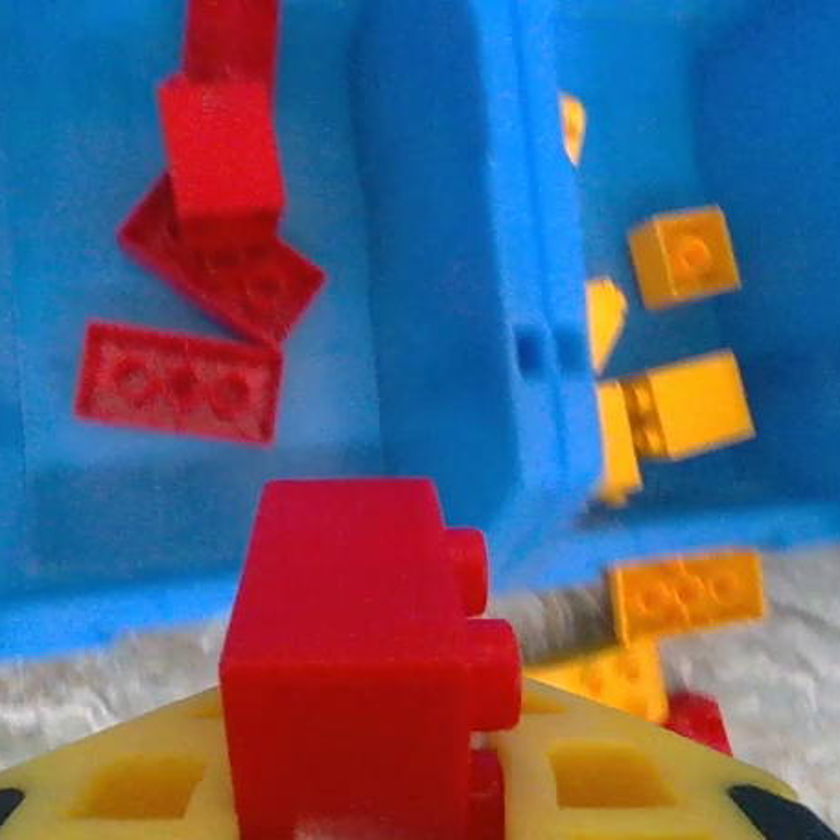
What's the end-to-end length of the red oblong lego located at (x=148, y=378)? Roughly is fine.
=> I'd put the red oblong lego located at (x=148, y=378) at 6 centimetres.
what depth is the red oblong lego located at (x=148, y=378) at
Roughly is fine.
=> 24 centimetres from the camera.
To grasp the red oblong lego located at (x=148, y=378), what opening width is needed? Roughly is fine.
=> Roughly 3 centimetres.
